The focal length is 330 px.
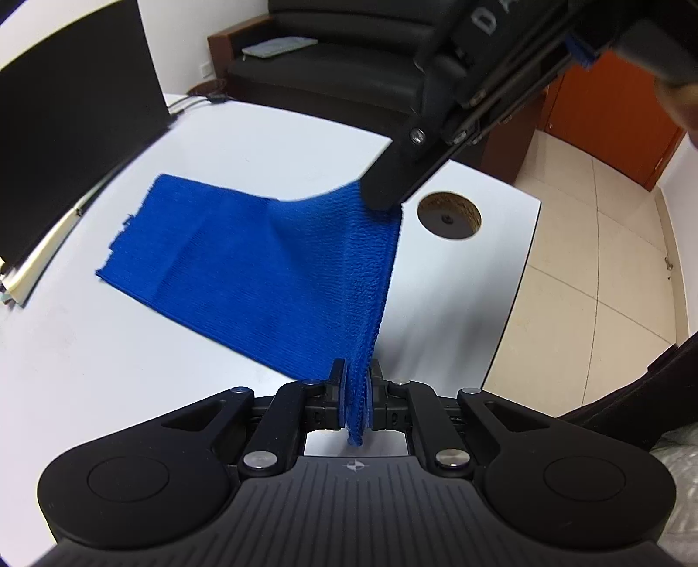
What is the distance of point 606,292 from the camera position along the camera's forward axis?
113.9cm

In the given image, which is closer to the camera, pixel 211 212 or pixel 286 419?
pixel 286 419

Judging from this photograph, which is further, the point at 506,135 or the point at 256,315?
the point at 506,135

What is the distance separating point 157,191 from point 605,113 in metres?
2.365

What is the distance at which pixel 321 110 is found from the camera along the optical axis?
60.66 inches

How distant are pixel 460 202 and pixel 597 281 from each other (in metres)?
1.309

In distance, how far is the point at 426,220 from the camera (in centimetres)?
28.1

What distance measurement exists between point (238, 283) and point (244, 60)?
1897 mm

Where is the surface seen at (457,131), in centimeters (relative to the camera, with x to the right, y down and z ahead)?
(3.1, -4.8, 8.9)

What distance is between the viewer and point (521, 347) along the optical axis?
103.8 cm

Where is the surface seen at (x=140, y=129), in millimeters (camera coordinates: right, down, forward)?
(-302, -220, 343)

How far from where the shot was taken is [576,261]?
4.020 feet

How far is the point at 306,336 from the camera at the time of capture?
0.221 meters

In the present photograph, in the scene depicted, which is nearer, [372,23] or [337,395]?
[337,395]

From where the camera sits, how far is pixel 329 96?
4.668 feet

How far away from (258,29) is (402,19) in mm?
899

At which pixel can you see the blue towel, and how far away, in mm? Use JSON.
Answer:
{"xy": [262, 271], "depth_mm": 251}

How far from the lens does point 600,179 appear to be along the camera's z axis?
1556 millimetres
